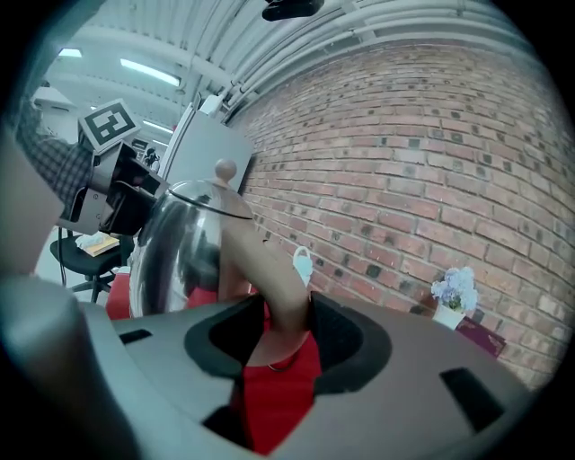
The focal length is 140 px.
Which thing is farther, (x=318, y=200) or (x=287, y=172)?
(x=287, y=172)

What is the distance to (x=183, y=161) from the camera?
0.649m

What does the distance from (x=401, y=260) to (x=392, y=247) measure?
0.046 metres

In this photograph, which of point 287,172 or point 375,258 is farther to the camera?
point 287,172

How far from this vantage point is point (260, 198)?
2.818ft

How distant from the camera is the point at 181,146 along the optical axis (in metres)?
0.607

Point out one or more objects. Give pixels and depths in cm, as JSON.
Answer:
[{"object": "beige handle", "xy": [273, 288], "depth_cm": 8.1}]

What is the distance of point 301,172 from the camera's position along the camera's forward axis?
65.1 cm

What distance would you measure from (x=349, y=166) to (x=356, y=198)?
0.461ft

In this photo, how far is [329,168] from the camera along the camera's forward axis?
1.793 feet

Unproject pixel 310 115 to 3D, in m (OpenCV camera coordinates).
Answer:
(0.143, -0.690, 0.681)

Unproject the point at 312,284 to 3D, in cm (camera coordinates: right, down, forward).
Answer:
(10.0, 22.1, 50.9)

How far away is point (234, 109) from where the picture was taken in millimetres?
1883

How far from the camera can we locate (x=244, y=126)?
4.706 feet

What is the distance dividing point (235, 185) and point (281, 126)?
558 mm

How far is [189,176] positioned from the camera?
703mm

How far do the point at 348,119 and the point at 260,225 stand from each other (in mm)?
732

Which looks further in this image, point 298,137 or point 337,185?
point 298,137
